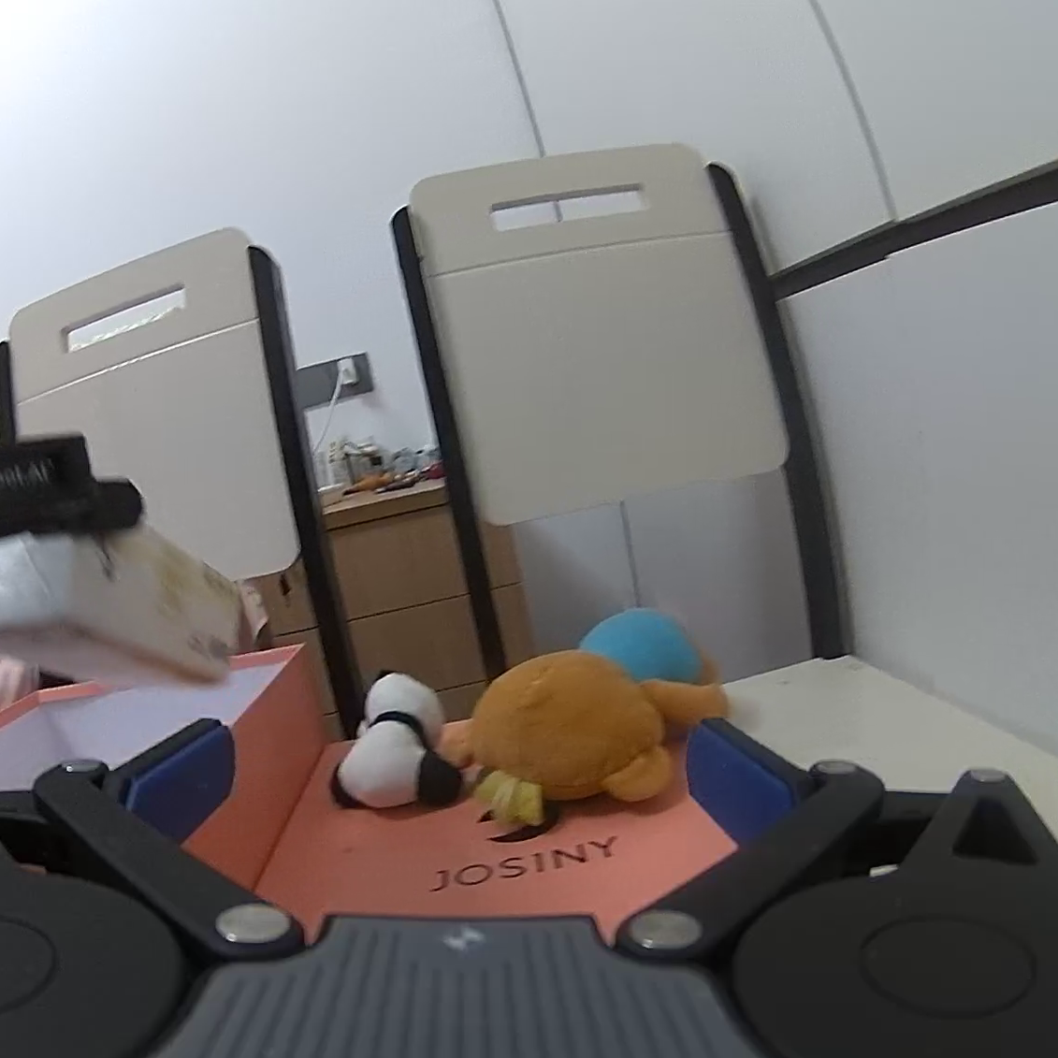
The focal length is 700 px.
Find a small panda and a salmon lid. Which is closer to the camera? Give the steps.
Small panda: at (396, 746), depth ~ 42.3 cm
Salmon lid: at (525, 862), depth ~ 33.7 cm
Comparison: 33.7 < 42.3
Closer: salmon lid
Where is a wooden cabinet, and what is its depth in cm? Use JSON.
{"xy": [411, 592], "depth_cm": 107.3}
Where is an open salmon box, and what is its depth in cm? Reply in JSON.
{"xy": [261, 741], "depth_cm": 43.4}
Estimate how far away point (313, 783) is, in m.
0.491
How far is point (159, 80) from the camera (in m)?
1.315
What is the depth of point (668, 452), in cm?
59.1
